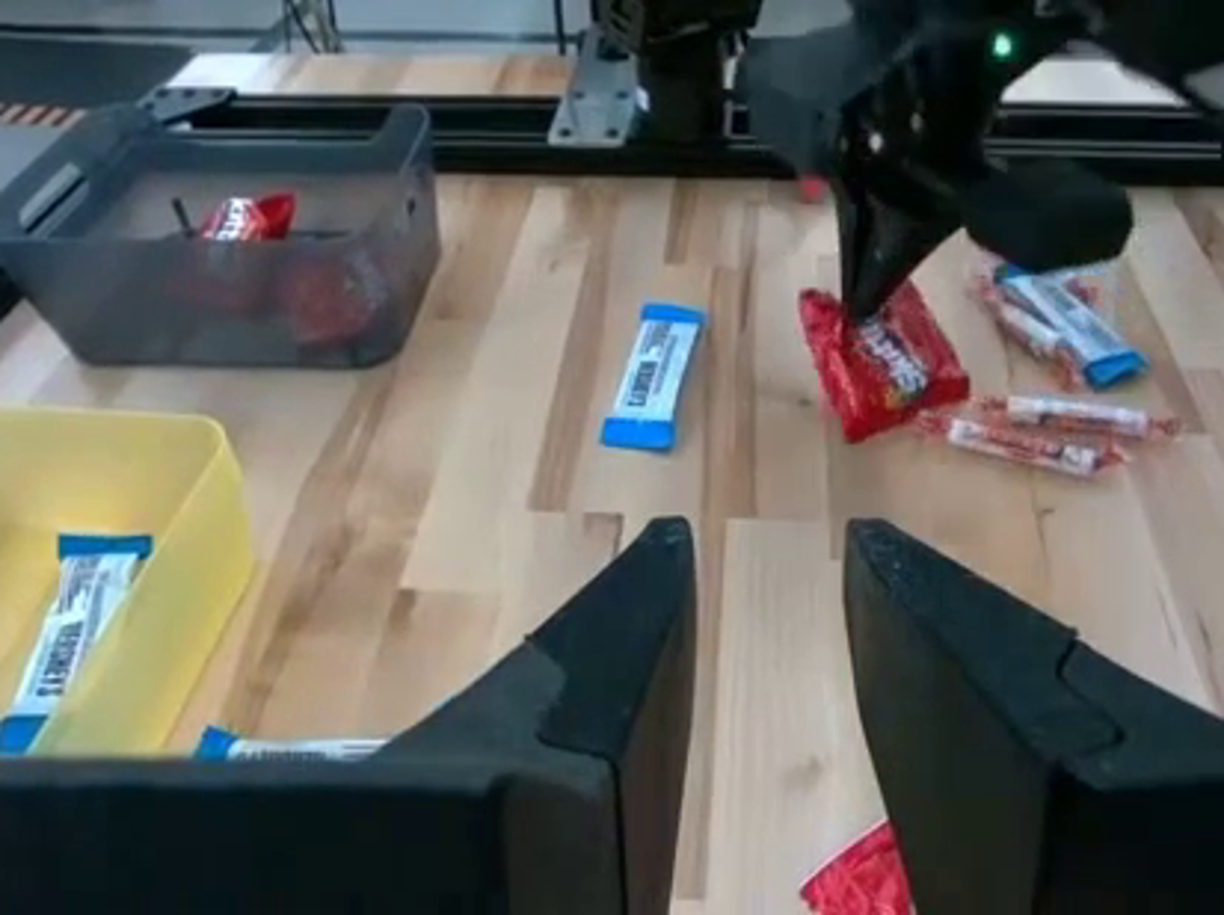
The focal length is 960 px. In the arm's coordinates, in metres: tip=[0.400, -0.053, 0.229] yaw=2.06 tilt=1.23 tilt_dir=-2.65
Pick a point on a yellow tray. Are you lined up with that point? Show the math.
Yellow tray: at (40, 472)
Where the gripper would land if it went straight down: below the image
Offset right in the image ≈ -0.275 m
Offset up in the image ≈ 0.207 m
Image right, in the arm's axes = (cos(yaw), sin(yaw)) = (cos(2.06), sin(2.06)) = (-0.470, 0.883)
Image up, in the arm's axes = (-sin(yaw), cos(yaw)) = (-0.883, -0.470)
Move = offset right · image right + offset up · image up = -0.275 · (-0.470, 0.883) + 0.207 · (-0.883, -0.470) = (-0.054, -0.340) m
New position = tip + move = (0.400, -0.053) + (-0.054, -0.340) = (0.346, -0.393) m
Length of the move = √((-0.054)² + (-0.340)²) = 0.344 m
Lined up (within 0.02 m)? 0.344 ≥ 0.02, so no
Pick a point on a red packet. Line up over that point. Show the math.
Red packet: at (890, 368)
Where the gripper would land if it went straight down: below the image
Offset right in the image ≈ 0.081 m
Offset up in the image ≈ 0.272 m
Image right, in the arm's axes = (cos(yaw), sin(yaw)) = (cos(2.06), sin(2.06)) = (-0.470, 0.883)
Image up, in the arm's axes = (-sin(yaw), cos(yaw)) = (-0.883, -0.470)
Move = offset right · image right + offset up · image up = 0.081 · (-0.470, 0.883) + 0.272 · (-0.883, -0.470) = (-0.278, -0.056) m
New position = tip + move = (0.400, -0.053) + (-0.278, -0.056) = (0.122, -0.109) m
Length of the move = √((-0.278)² + (-0.056)²) = 0.284 m
Already lined up (within 0.02 m)? 0.284 ≥ 0.02, so no
